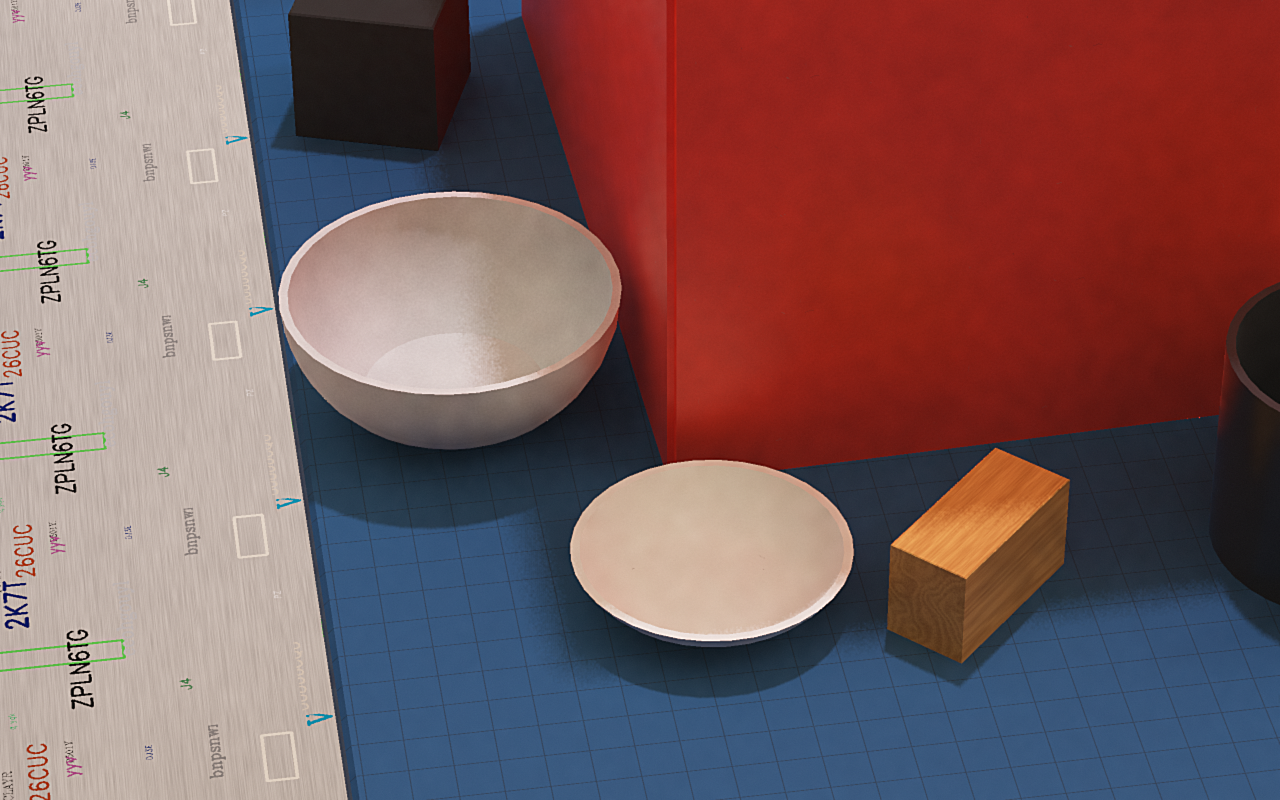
Q: If I'm looking through this camera, how far away is the spot at pixel (1089, 384)? Answer in a sentence.
A: Relative to the camera, the spot at pixel (1089, 384) sits at a depth of 1.44 m.
Q: depth of the bowl at (711, 552)
Answer in a sentence.
A: The range from the camera to the bowl at (711, 552) is 1.40 m.
Q: please estimate depth for the block at (977, 555)
Answer in a sentence.
A: Measured from the camera, the block at (977, 555) is 1.34 m away.
Q: Would the spot at pixel (524, 686) be more than 0.59 m from the camera in this shot?
A: Yep
Q: From this vantage point, how far off is the spot at pixel (1091, 152)? Answer in a sentence.
A: The spot at pixel (1091, 152) has a depth from the camera of 1.38 m.
Q: What's the difference between how far the spot at pixel (273, 325) is and how far the spot at pixel (1245, 232) is from the camera? Answer in a sentence.
A: Seen from the camera, the spot at pixel (273, 325) lies further off than the spot at pixel (1245, 232) by about 1.32 m.
